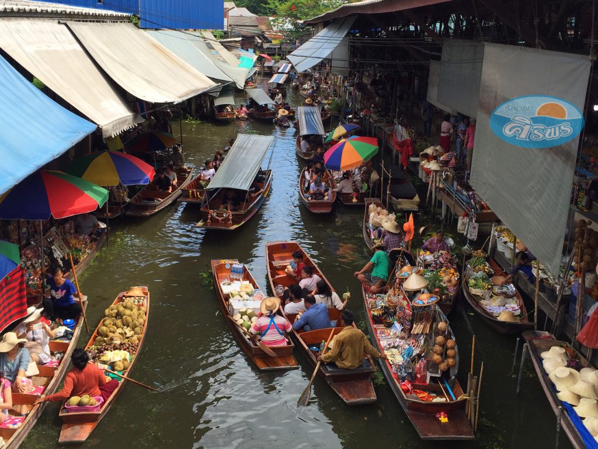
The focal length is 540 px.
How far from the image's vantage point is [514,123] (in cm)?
848

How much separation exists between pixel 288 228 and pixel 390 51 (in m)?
12.6

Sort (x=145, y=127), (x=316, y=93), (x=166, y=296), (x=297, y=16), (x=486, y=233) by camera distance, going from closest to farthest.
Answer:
(x=166, y=296), (x=486, y=233), (x=145, y=127), (x=316, y=93), (x=297, y=16)

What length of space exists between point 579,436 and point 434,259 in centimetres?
509

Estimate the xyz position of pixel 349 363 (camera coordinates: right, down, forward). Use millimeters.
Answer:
(745, 2054, 7992)

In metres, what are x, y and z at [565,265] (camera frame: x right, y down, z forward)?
(4.72, 0.72, 9.62)

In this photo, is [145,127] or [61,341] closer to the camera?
[61,341]

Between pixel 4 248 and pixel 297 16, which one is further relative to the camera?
pixel 297 16

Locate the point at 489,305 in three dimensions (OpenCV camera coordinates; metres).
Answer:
(3.59, 1.53, 10.25)

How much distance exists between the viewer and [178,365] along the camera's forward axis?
9070 millimetres

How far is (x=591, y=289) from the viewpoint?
8438mm

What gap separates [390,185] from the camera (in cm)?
1619

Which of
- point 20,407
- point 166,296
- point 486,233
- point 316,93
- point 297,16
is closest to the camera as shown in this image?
point 20,407

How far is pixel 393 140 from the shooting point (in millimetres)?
18641

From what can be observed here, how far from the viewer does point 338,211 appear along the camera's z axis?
1670cm

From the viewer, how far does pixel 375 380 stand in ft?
27.9

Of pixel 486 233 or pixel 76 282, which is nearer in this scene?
pixel 76 282

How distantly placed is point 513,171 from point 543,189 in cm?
101

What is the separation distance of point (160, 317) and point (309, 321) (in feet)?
10.5

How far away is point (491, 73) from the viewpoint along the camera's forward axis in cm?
962

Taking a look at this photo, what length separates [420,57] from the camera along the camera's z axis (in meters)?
18.2

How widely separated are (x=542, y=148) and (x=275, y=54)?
2164 inches

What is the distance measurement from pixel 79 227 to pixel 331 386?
7555 mm
